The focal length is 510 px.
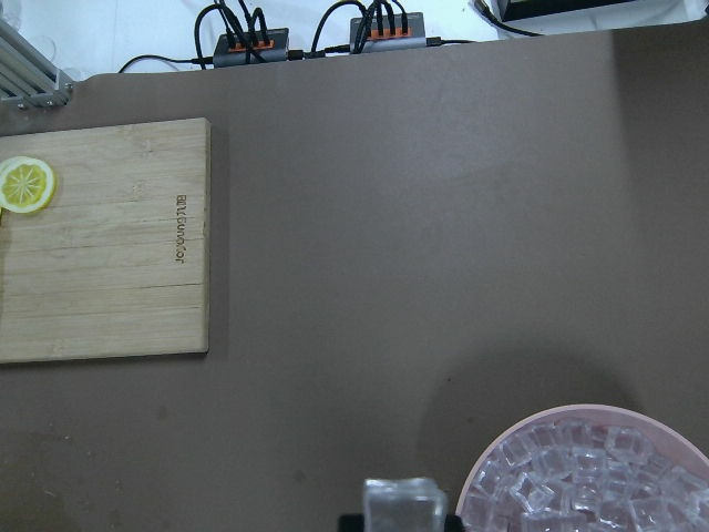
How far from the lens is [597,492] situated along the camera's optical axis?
393mm

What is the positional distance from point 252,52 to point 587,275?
1.485 ft

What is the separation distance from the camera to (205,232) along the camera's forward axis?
0.51 m

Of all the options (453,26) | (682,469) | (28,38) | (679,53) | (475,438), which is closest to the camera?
(682,469)

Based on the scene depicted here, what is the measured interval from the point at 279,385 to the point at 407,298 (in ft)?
0.48

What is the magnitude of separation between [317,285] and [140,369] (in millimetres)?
189

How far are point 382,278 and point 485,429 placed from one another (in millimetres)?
165

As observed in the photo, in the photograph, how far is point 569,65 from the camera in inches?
20.65

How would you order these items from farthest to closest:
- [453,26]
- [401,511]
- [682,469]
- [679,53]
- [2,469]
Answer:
[453,26] → [679,53] → [2,469] → [682,469] → [401,511]

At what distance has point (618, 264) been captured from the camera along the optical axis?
1.567 feet

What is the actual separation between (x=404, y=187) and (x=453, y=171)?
5.1 centimetres

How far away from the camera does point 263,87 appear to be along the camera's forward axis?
21.67 inches

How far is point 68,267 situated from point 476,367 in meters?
0.41

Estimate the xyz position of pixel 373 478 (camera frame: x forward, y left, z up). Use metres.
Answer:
(0.456, -0.016, -0.190)

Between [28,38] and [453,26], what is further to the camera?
[28,38]

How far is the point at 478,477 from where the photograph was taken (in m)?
0.39

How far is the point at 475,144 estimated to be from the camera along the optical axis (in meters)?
0.52

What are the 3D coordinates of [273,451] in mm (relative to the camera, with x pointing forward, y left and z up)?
(468, 76, -171)

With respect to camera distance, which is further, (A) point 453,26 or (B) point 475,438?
(A) point 453,26

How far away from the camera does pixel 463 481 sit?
44.9cm

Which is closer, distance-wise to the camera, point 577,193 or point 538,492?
point 538,492

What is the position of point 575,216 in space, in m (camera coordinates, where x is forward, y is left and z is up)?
(0.491, -0.210, 0.046)

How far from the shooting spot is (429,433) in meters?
0.46
